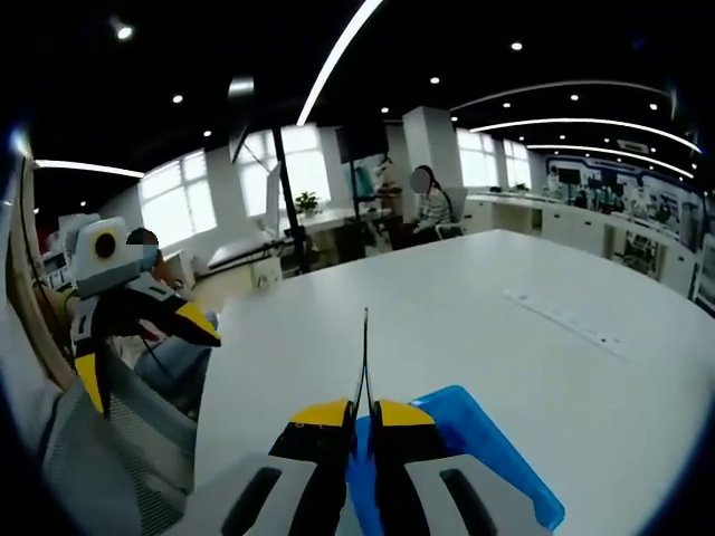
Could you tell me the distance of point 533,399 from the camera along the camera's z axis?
19.5 cm

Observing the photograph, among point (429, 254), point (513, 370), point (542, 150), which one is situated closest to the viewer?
point (513, 370)

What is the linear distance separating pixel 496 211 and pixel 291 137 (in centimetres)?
367.6

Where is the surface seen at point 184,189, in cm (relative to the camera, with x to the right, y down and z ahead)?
(-317.0, -172.6, 310.5)

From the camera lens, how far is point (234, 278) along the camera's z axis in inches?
131.75

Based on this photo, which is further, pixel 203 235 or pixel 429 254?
pixel 203 235

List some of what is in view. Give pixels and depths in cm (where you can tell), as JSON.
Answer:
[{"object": "tweezers", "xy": [364, 357]}, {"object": "container", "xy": [491, 446], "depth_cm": 13.6}]

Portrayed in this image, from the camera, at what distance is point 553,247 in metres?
0.659

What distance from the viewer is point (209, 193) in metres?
3.345

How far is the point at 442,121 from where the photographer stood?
326.4cm

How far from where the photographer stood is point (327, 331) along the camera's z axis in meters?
0.404

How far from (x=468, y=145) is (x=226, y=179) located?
520.4 cm

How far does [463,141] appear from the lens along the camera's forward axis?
14.151ft

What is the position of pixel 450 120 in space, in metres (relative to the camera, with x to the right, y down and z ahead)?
(1.648, -3.027, 3.309)

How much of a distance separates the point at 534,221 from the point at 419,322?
3938 millimetres

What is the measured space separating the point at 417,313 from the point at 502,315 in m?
0.159

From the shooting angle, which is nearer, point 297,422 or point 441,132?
point 297,422

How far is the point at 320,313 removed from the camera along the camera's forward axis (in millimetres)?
471
